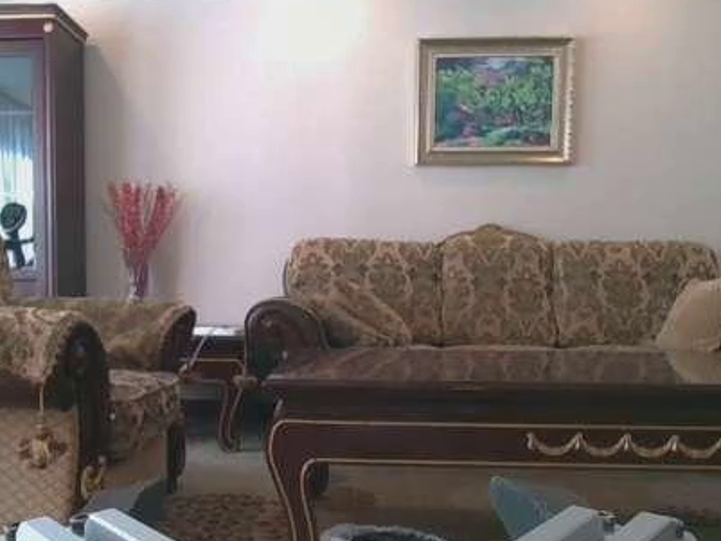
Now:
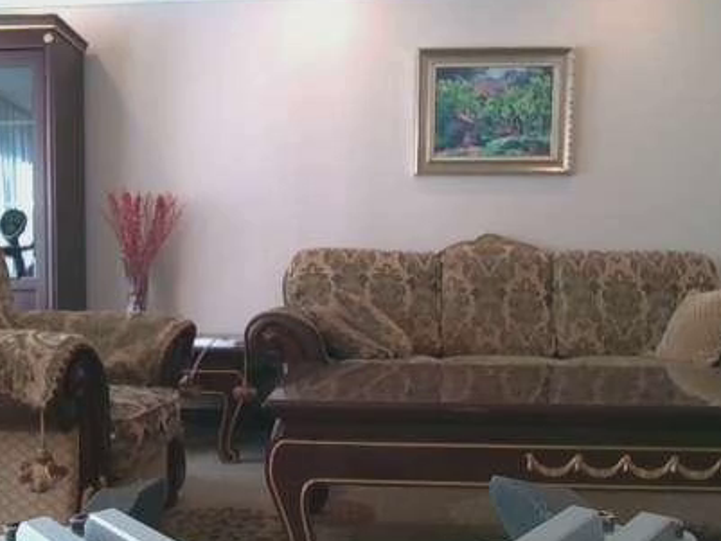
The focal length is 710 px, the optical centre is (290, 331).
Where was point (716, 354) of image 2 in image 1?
[717, 342]
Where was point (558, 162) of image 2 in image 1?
[558, 152]
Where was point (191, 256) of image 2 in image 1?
[191, 246]
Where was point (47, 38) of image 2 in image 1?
[47, 28]
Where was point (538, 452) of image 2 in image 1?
[539, 431]
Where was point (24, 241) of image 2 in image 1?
[24, 234]
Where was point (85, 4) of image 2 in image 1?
out of view
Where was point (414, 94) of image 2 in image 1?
[414, 84]
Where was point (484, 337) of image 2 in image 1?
[484, 326]
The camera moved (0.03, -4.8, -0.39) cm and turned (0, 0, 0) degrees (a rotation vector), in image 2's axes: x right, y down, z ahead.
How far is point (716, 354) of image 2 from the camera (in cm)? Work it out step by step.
In image 1: (717, 342)
Lens distortion: small
With the camera's turn undone = (717, 342) rotated by (0, 0, 0) degrees = (717, 342)
Disparity in y = 342 - 354 = -12 px
Pixels from centre = 342 - 331 = 11 px
Depth = (focal length × move down - pixels from centre × move ahead) / disparity = (710 × (-4.8) - 11 × (-0.39)) / (-12) = (-3408 - (-4.29)) / (-12) = -3403.71 / (-12) = 283.6 cm
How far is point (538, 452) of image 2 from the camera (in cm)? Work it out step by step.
In image 1: (539, 431)
Lens distortion: small
With the camera's turn undone = (539, 431) rotated by (0, 0, 0) degrees = (539, 431)
Disparity in y = 431 - 452 = -21 px
Pixels from centre = 431 - 331 = 100 px
Depth = (focal length × move down - pixels from centre × move ahead) / disparity = (710 × (-4.8) - 100 × (-0.39)) / (-21) = (-3408 - (-39)) / (-21) = -3369 / (-21) = 160.4 cm
